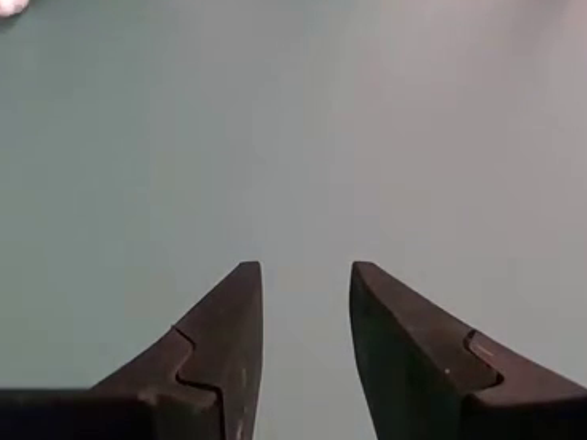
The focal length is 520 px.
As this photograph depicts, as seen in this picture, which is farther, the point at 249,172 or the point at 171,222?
the point at 249,172

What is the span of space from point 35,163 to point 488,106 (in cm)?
27.1

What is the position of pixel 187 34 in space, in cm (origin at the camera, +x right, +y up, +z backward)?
(-7.4, 12.9, -35.0)

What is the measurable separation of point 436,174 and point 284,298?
11.8 cm

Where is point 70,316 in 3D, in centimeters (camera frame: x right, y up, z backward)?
(-8.8, -3.8, -19.9)

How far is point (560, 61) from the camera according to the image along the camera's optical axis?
383 mm

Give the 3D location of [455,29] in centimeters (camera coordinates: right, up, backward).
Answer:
(12.3, 14.5, -39.6)

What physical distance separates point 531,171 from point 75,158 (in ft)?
0.810

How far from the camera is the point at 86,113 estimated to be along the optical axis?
0.924ft

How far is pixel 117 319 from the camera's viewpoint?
0.201 metres

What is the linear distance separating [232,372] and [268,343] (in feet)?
0.464

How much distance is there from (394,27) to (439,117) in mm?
107

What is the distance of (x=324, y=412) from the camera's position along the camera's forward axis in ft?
0.617

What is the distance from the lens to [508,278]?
24.1cm

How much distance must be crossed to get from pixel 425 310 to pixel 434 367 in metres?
0.017

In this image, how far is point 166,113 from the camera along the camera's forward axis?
0.952 ft

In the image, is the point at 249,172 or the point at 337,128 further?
the point at 337,128

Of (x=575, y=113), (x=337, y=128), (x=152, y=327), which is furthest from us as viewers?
(x=575, y=113)

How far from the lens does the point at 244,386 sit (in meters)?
0.077

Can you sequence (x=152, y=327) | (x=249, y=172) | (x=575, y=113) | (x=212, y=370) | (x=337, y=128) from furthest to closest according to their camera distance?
(x=575, y=113) → (x=337, y=128) → (x=249, y=172) → (x=152, y=327) → (x=212, y=370)

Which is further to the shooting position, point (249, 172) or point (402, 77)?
point (402, 77)

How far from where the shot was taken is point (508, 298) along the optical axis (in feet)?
0.764

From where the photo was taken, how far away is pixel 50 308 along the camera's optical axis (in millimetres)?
200
